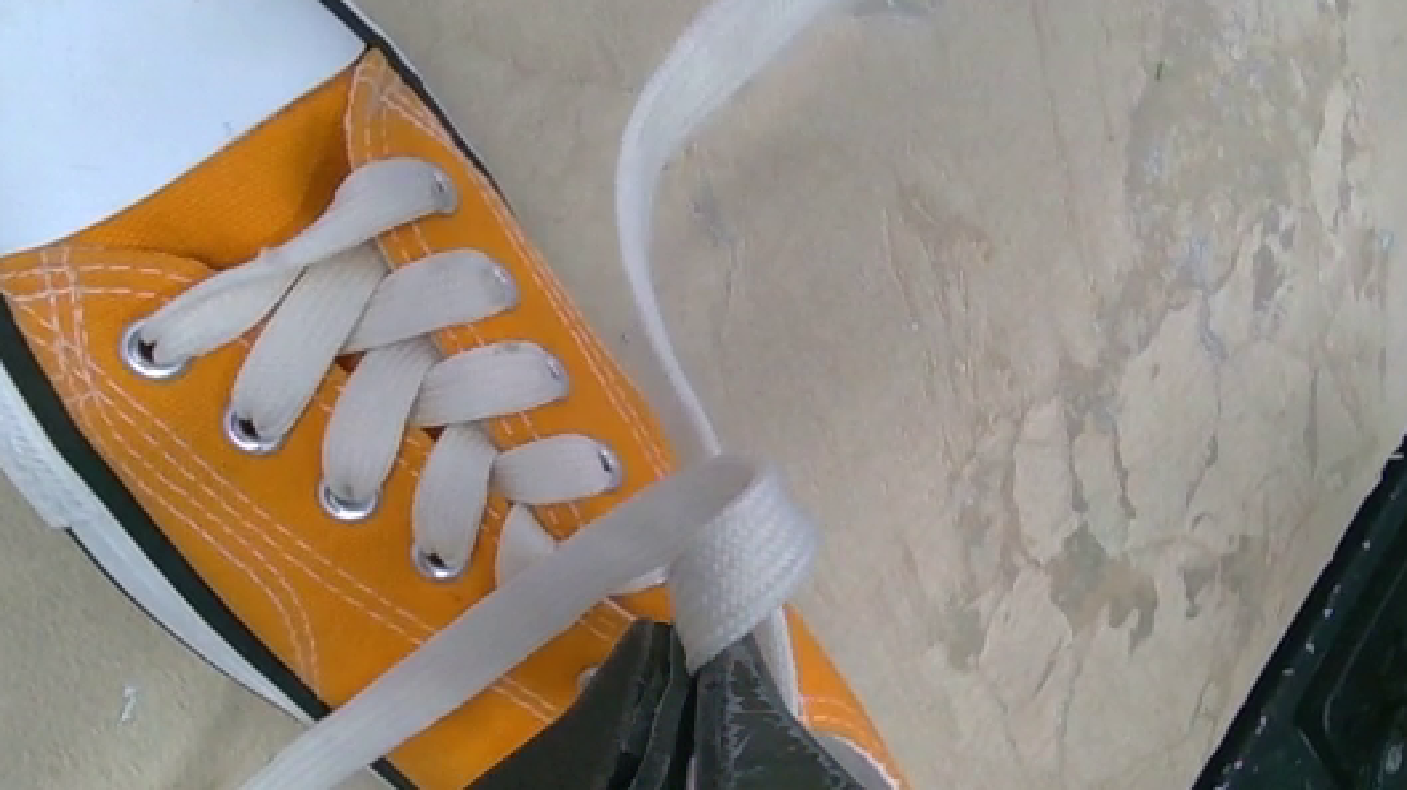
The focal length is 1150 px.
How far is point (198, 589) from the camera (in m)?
0.174
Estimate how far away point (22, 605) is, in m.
0.186
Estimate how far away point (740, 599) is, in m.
0.123
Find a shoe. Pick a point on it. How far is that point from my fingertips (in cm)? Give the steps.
Where the fingertips would meet: at (696, 644), depth ~ 14.8 cm
Shoe: at (288, 384), depth ~ 16.6 cm
Ahead = object depth - fingertip depth = 16.6 - 14.8 = 1.8 cm
Right of the fingertips ~ -6.1 cm
Down from the fingertips ~ -3.5 cm
Total distance = sqrt(ahead**2 + right**2 + down**2) = sqrt(1.8**2 + (-6.1)**2 + (-3.5)**2) = 7.3 cm
